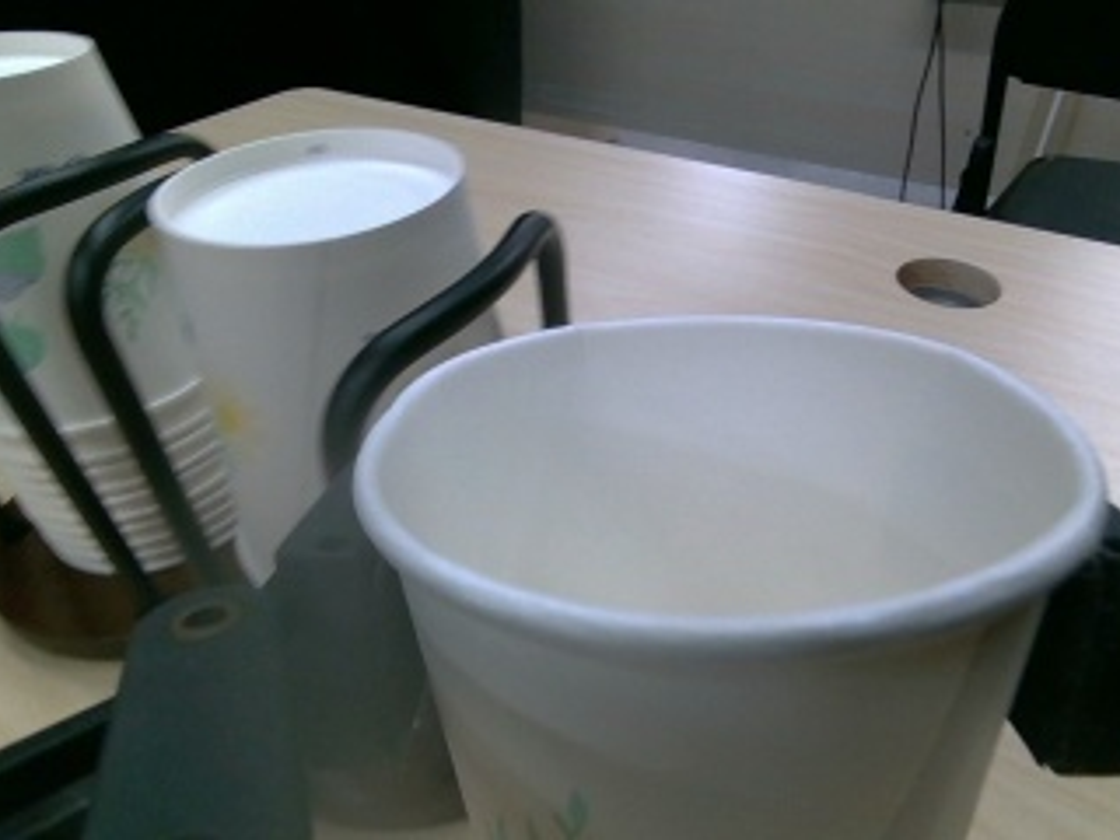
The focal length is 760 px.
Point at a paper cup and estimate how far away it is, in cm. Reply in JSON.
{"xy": [729, 579], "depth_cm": 11.2}
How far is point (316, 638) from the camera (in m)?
0.07
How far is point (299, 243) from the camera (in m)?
0.12
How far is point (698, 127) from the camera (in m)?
1.60
